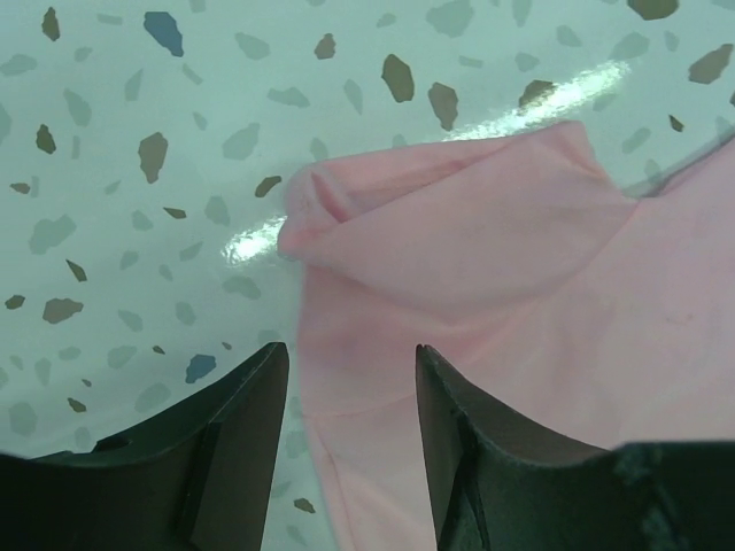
(1) is the spot at (x=217, y=400) nearer to camera compared to the spot at (x=696, y=175)
A) No B) Yes
Solution: B)
(2) What's the camera depth reading for the spot at (x=41, y=347)?
A) 22.1 cm B) 46.9 cm
Solution: A)
(3) The spot at (x=498, y=375) is how far from the camera?
A) 12.4 cm B) 22.2 cm C) 6.9 cm D) 39.7 cm
Solution: B)
(4) How far are the spot at (x=217, y=400) and the spot at (x=55, y=153) from each other?
A) 17.7 cm B) 57.8 cm C) 32.0 cm D) 104.5 cm
Solution: A)
(5) distance camera the spot at (x=555, y=335)
A) 21.8 cm B) 10.6 cm C) 15.2 cm
Solution: A)
(6) Between the spot at (x=41, y=347) and the spot at (x=696, y=175), what's the distance?
A) 19.6 cm B) 11.9 cm C) 32.4 cm D) 7.2 cm
Solution: C)
